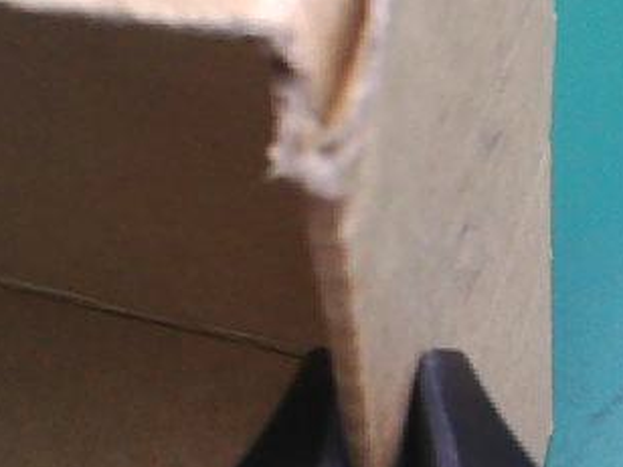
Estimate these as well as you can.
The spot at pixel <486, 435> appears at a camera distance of 97 millimetres.
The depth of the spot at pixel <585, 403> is 267 millimetres.
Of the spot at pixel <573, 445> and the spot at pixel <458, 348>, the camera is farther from the spot at pixel <573, 445>.
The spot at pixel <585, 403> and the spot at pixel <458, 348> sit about 151 millimetres from each other.
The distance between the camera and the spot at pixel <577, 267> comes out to 292 millimetres.
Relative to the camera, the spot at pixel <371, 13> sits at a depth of 80 millimetres.
